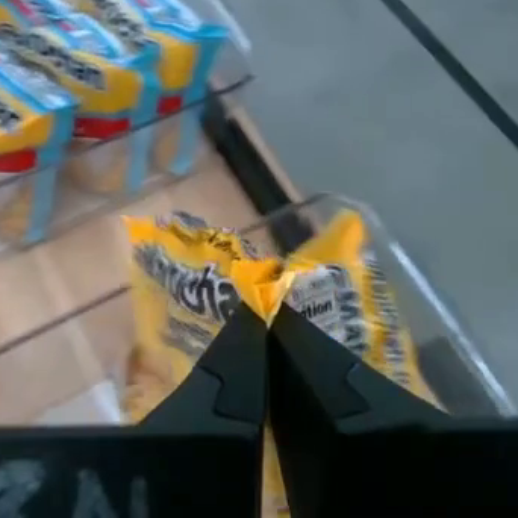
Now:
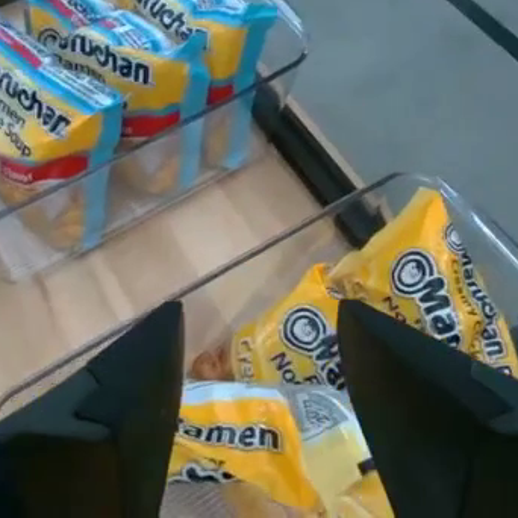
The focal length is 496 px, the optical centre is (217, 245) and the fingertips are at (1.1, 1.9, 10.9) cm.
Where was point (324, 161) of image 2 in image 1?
[265, 173]
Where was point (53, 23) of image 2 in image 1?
[10, 19]
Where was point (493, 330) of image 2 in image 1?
[395, 340]
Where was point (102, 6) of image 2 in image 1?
[61, 8]
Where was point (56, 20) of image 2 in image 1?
[14, 17]
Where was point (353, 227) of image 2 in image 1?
[286, 238]
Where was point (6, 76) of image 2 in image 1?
out of view
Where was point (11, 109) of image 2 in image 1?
out of view
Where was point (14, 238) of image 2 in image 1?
out of view
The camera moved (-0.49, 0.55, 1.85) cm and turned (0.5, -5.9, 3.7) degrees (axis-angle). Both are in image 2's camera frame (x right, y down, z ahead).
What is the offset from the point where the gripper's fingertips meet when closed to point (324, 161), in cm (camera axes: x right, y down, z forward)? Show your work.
Same point in image 1: (265, 173)
Lens distortion: small
With the camera's turn undone = (265, 173) rotated by (-0.5, 5.9, -3.7) degrees = (312, 172)
Shift in x = 312 − 324 = -12 px
Pixels from centre = 312 − 217 = 95 px
Depth = (focal length × move right − pixels from centre × move ahead) ÷ shift = (496 × (-0.49) − 95 × 1.85) ÷ (-12) = (-243.04 − 175.75) ÷ (-12) = -418.79 ÷ (-12) = 34.9 cm
Right of the camera = (x − centre x) × depth ÷ focal length = (324 − 217) × 34.9 ÷ 496 = 7.5 cm
Down from the camera = (y − centre y) × depth ÷ focal length = (161 − 245) × 34.9 ÷ 496 = -5.9 cm
Offset = (right, down, depth) − fingertips = (7.5, -5.9, 34.9) − (1.1, 1.9, 10.9) = (6.4, -7.8, 24.0) cm
Would closing now pinch that exact spot? no
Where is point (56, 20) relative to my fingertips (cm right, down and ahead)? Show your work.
Same point in image 1: (14, 17)
Lens distortion: small
With the camera's turn undone = (14, 17) rotated by (-0.5, 5.9, -3.7) degrees = (59, 42)
Shift in y = 42 − 20 = 22 px
Pixels from centre = 42 − 245 = -203 px
Depth = (focal length × move down − pixels from centre × move ahead) ÷ shift = (496 × 0.55 − (-203) × 1.85) ÷ 22 = (272.8 − (-375.55)) ÷ 22 = 648.35 ÷ 22 = 29.5 cm
Right of the camera ≈ -9.7 cm
Down from the camera ≈ -13.5 cm
Offset = (right, down, depth) − fingertips = (-9.7, -13.5, 29.5) − (1.1, 1.9, 10.9) = (-10.8, -15.4, 18.6) cm
Would closing now pinch that exact spot? no
